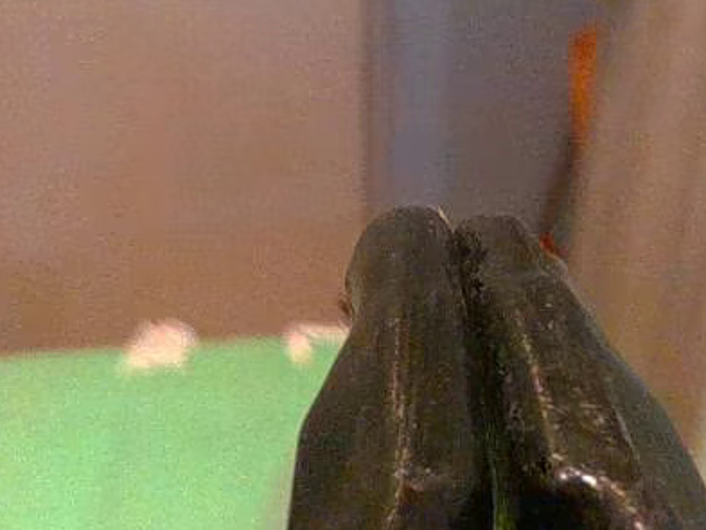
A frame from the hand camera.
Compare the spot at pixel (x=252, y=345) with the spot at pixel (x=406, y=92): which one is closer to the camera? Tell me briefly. That would be the spot at pixel (x=252, y=345).
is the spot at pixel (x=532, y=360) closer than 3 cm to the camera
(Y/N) N
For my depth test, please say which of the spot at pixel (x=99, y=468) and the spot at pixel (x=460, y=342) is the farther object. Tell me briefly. I'd go with the spot at pixel (x=99, y=468).
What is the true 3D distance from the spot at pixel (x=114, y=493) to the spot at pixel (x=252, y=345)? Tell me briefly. About 15.7 cm, straight-line.
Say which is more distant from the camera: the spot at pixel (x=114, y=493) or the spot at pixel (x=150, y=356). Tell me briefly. The spot at pixel (x=150, y=356), I'd say.
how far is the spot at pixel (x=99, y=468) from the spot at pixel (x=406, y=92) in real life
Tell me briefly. Somewhere around 72.2 cm.
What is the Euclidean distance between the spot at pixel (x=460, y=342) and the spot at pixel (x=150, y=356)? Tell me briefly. About 50.9 cm, straight-line.
